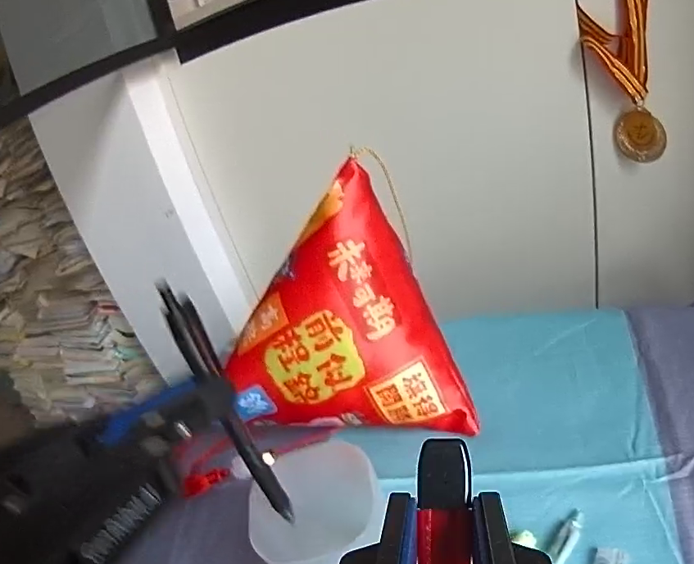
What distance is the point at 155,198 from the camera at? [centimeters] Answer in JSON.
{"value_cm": 68.7}
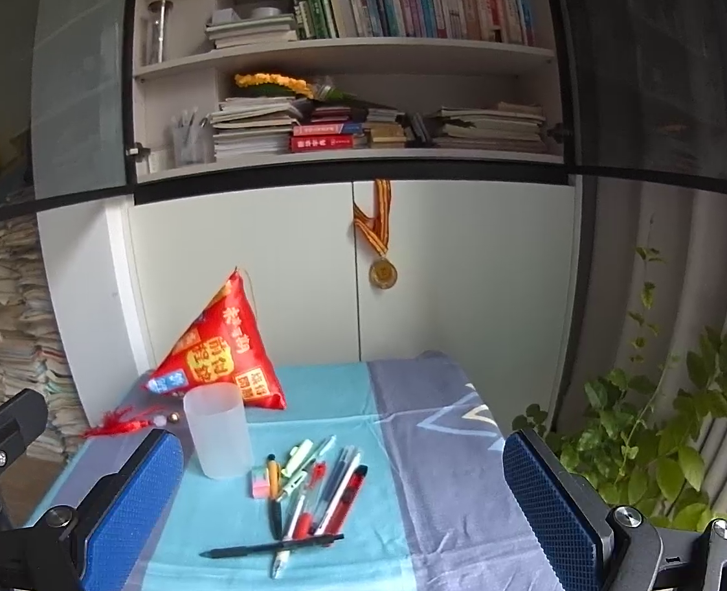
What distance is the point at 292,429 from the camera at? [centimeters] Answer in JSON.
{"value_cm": 51.0}
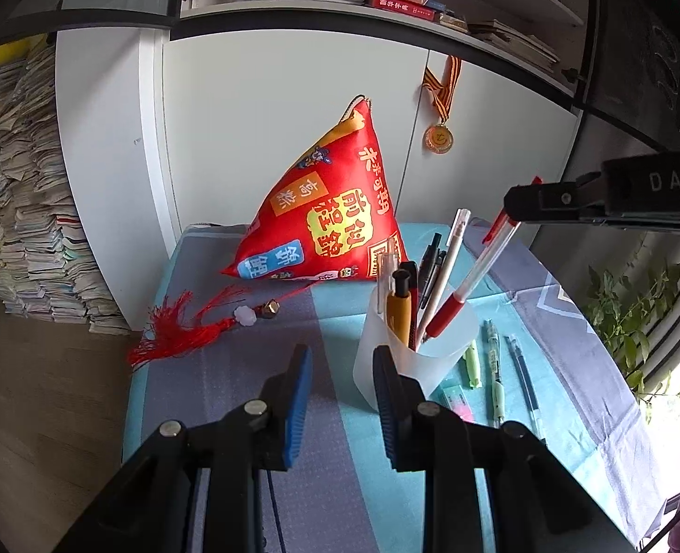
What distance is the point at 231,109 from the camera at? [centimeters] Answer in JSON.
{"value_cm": 45.6}
